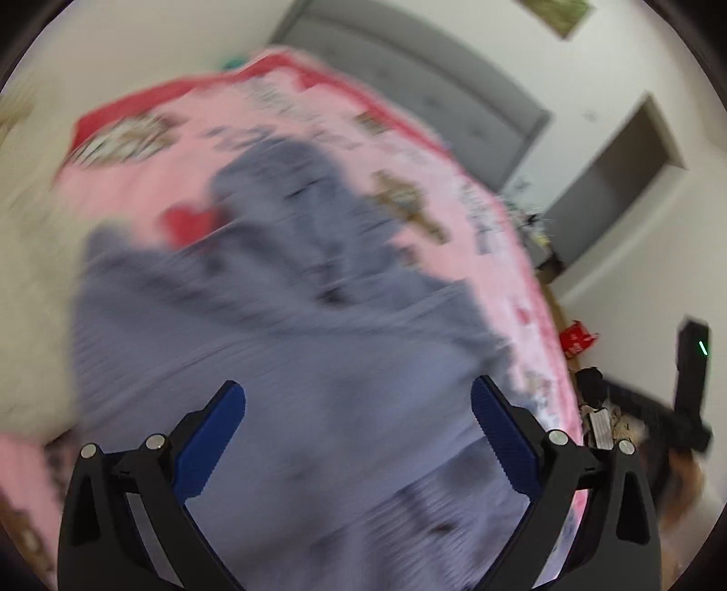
**Question:** Who is nearer to the camera, the point at (331, 406) or the point at (448, 343)?
[A] the point at (331, 406) [B] the point at (448, 343)
**Answer:** A

**Question:** Is the point at (318, 313) in excess of 20 cm from the lens?
[A] No [B] Yes
**Answer:** B

**Question:** From the camera's point of view, which is nearer: the point at (370, 210) or the point at (540, 225)?
[A] the point at (370, 210) [B] the point at (540, 225)
**Answer:** A

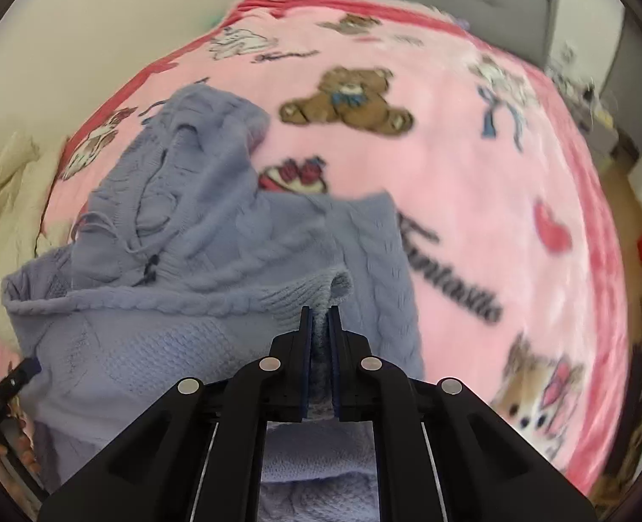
**Question:** Who is nearer to the camera, the point at (149, 72) or the point at (490, 176)?
[A] the point at (490, 176) [B] the point at (149, 72)
**Answer:** A

**Question:** Is the point at (144, 271) in excess of 40 cm from the lens?
[A] No [B] Yes
**Answer:** A

**Question:** From the camera's point of view, which is nearer: the point at (141, 364) or the point at (250, 41)?
[A] the point at (250, 41) [B] the point at (141, 364)
**Answer:** B

